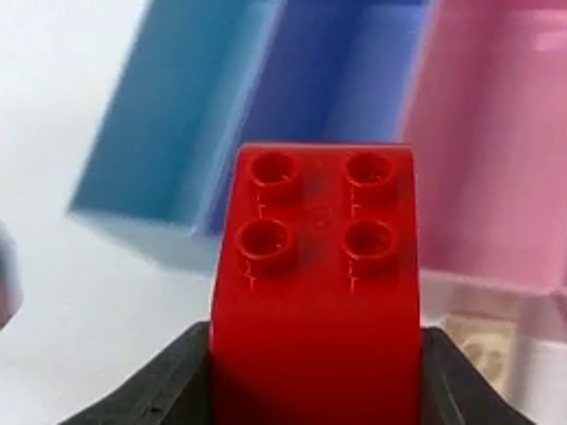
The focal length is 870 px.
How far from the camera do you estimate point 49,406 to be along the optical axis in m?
0.454

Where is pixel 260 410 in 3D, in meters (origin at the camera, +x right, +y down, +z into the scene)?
(-0.003, 0.030, 0.130)

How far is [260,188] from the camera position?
141 mm

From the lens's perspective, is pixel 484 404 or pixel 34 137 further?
pixel 34 137

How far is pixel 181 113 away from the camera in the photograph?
0.457 m

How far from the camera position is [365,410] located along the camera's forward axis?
0.129 metres

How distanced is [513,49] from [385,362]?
318 millimetres

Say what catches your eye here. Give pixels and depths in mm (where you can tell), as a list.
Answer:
- red lego (315, 291): 130 mm
- tan lego (484, 355)

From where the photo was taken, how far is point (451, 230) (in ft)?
1.279

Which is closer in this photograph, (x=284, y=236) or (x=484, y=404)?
(x=484, y=404)

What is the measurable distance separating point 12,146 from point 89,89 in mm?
60

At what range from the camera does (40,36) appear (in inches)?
22.39

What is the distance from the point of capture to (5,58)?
57.6 cm

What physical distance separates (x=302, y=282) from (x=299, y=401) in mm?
18

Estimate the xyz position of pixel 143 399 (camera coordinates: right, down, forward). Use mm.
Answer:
(-17, 23, 108)

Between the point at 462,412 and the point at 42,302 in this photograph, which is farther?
the point at 42,302

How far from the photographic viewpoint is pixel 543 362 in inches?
13.89

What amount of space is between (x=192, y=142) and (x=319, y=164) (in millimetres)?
327
